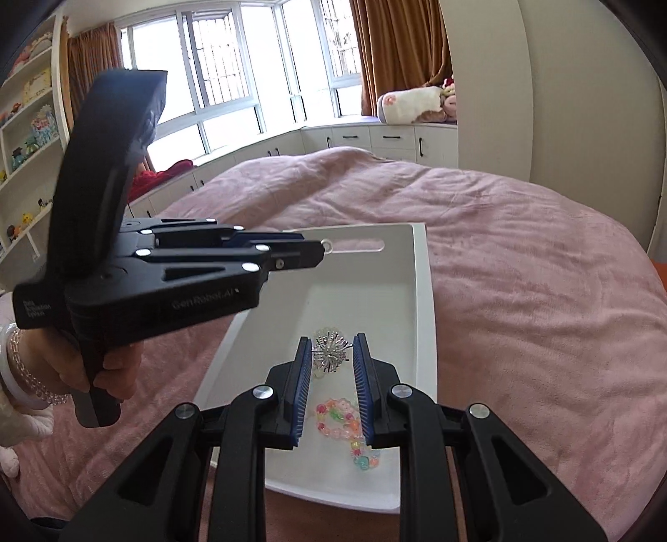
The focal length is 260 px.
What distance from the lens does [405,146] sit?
1510 millimetres

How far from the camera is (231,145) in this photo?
1979mm

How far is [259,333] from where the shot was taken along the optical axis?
25.0 centimetres

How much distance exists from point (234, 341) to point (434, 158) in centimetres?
163.3

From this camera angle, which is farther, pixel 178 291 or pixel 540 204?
pixel 540 204

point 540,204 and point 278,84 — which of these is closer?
point 540,204

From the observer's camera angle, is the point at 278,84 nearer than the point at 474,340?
No

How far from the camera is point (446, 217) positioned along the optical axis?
468 millimetres

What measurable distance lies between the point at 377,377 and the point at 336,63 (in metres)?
2.919

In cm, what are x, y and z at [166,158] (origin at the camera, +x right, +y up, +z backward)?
(-144.9, 103.1, -169.5)

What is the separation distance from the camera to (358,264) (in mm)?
348

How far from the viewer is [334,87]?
2087 millimetres

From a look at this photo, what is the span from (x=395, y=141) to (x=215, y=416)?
1816mm

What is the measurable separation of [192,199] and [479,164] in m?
1.329

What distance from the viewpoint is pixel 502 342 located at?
23.9 centimetres

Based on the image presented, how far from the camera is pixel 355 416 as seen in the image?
0.750 ft

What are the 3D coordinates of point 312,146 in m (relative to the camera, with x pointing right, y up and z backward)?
(-0.182, 1.140, -2.021)

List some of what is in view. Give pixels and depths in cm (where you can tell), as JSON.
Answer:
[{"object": "spiky silver brooch", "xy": [332, 355]}, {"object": "white tray", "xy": [423, 300], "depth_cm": 20.3}]
